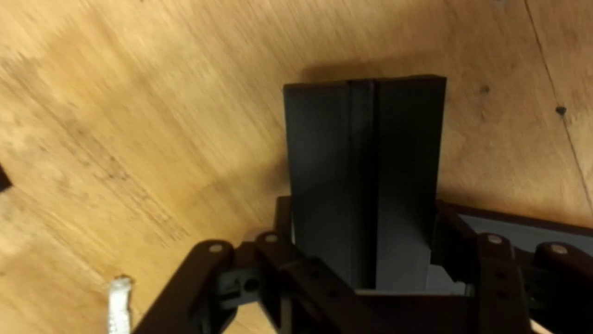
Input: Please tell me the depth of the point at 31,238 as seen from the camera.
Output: 224 mm
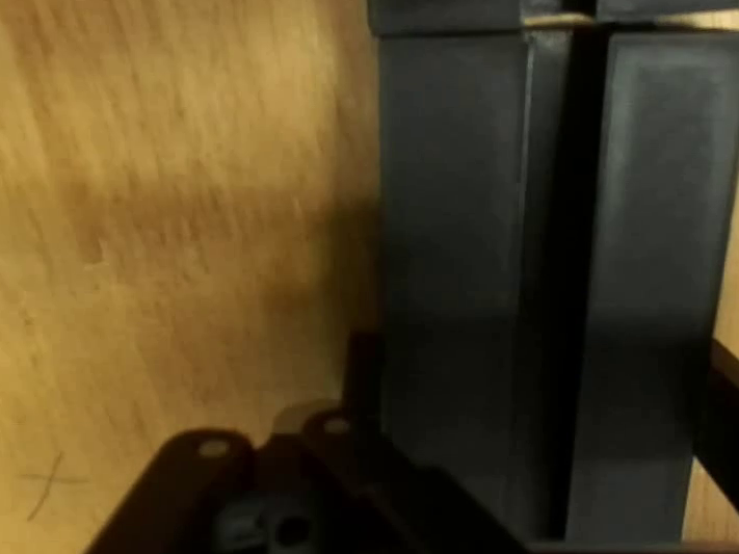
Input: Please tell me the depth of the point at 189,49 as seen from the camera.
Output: 138 mm
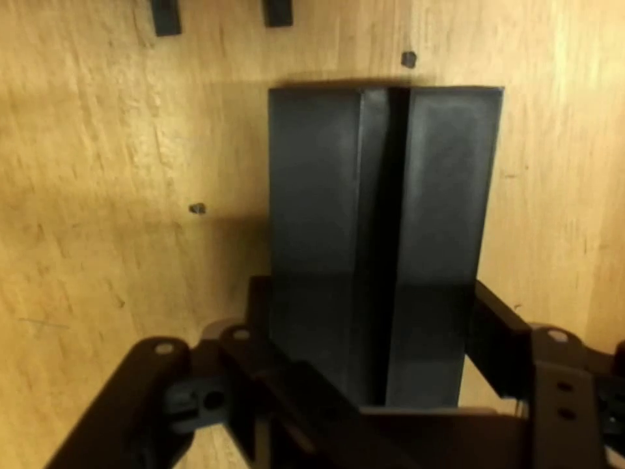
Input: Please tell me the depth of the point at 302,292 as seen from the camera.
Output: 137 mm
